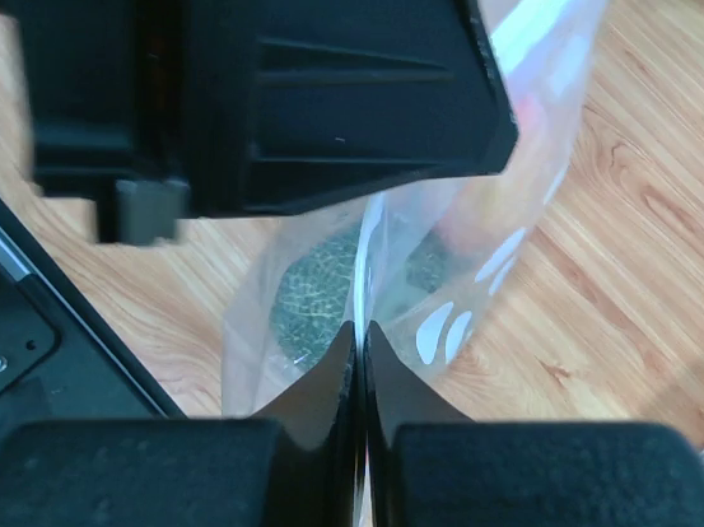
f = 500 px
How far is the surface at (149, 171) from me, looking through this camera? 6.1 cm
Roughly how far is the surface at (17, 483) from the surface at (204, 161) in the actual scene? 5.0 cm
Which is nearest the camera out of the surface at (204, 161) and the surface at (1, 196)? The surface at (204, 161)
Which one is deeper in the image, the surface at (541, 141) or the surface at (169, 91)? The surface at (541, 141)
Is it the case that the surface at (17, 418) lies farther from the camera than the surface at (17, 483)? Yes
